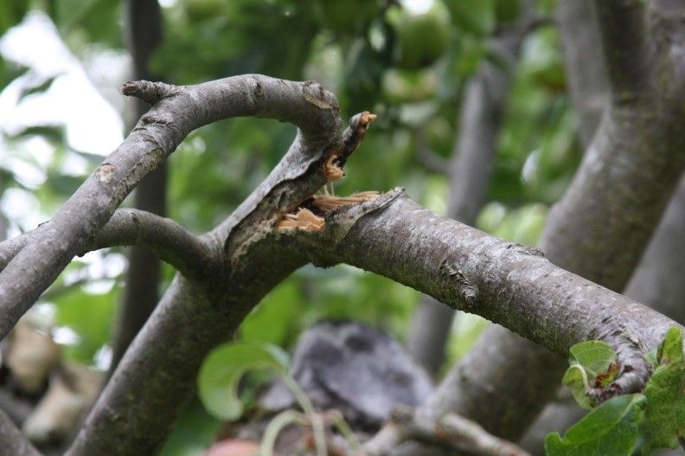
Estimate the physical length of the wood splinter @ <342, 200> from the picture. In centimetres, please. Write numbers in words. Six centimetres
